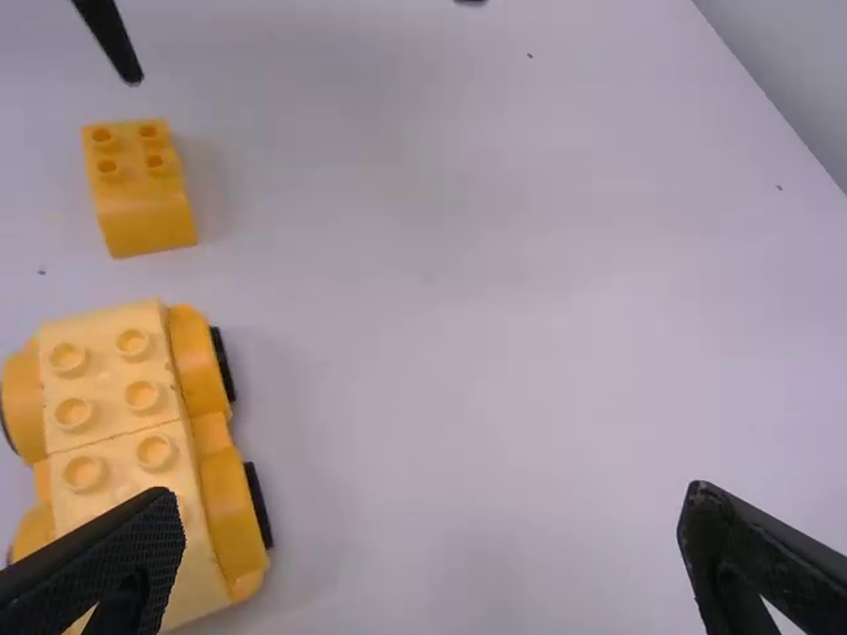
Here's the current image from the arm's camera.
[request] Picture the gripper moving 58 millimetres forward the way it points: would its fingertips end up short of the car at (134, 438)?
[reply] No
[request] If the gripper travels 90 millimetres the way it's pointing, do its fingertips stop short of the point level with the brick at (139, 199)?
[reply] Yes
[request] As seen in this image, should the gripper go down or up to get clear of the brick at (139, 199)?
[reply] Down
